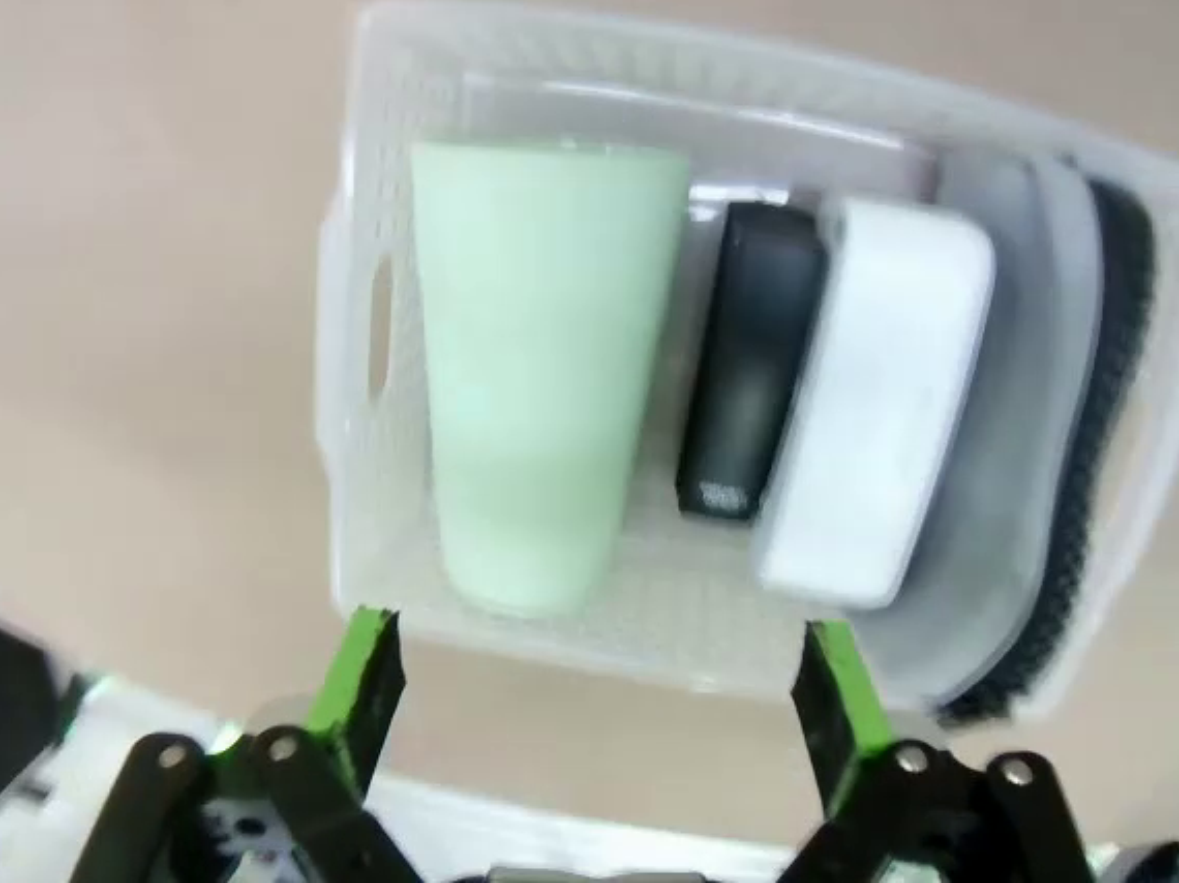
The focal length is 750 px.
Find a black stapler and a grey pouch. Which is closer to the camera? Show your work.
Black stapler: pixel (753, 364), depth ≈ 22.8 cm
Grey pouch: pixel (1020, 389), depth ≈ 19.9 cm
Compare the depths: 19.9 < 22.8
Closer: grey pouch
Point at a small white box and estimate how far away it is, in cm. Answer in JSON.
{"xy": [884, 398], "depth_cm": 21.4}
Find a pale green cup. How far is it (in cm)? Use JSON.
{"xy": [538, 364], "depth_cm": 19.8}
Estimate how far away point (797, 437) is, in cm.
22.7
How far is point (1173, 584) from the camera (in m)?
0.257
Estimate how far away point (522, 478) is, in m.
0.218
